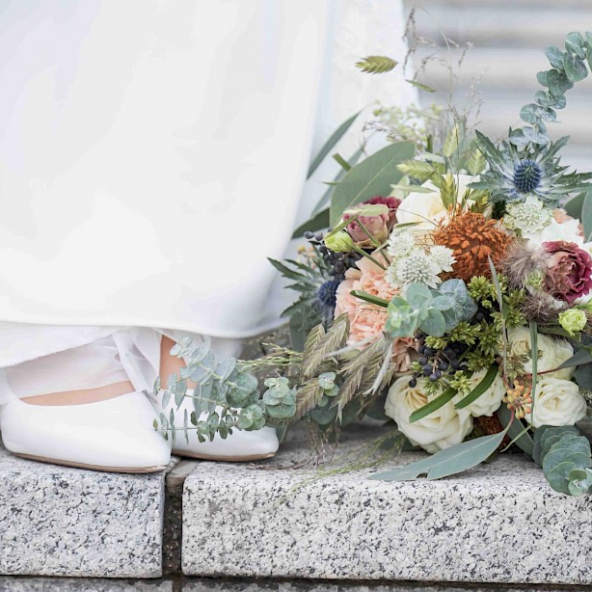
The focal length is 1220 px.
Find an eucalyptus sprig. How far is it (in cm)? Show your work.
Position in the image: (220, 395)
Edges: (154, 387), (294, 406)
Size in the image = √((294 - 154)² + (406 - 387)²) = 141 px
True size ≈ 12.5 cm
Distance = focal length · true size / size in the image = 1220 · 12.5 / 141 = 108.2 cm
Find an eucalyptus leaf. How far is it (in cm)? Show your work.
Position in the image: (446, 460)
Edges: (372, 479), (501, 442)
Size in the image = √((501 - 372)² + (479 - 442)²) = 134 px
True size ≈ 12.0 cm
Distance = focal length · true size / size in the image = 1220 · 12.0 / 134 = 109.3 cm
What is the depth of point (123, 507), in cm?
106.6
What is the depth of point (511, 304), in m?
1.074
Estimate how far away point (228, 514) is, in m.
1.063
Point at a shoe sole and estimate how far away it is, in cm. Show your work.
Position in the image: (95, 467)
Edges: (11, 451), (165, 469)
Size in the image = √((165 - 11)² + (469 - 451)²) = 155 px
True size ≈ 13.8 cm
Distance = focal length · true size / size in the image = 1220 · 13.8 / 155 = 108.6 cm
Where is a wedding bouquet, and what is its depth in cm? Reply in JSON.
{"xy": [487, 301], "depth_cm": 107.6}
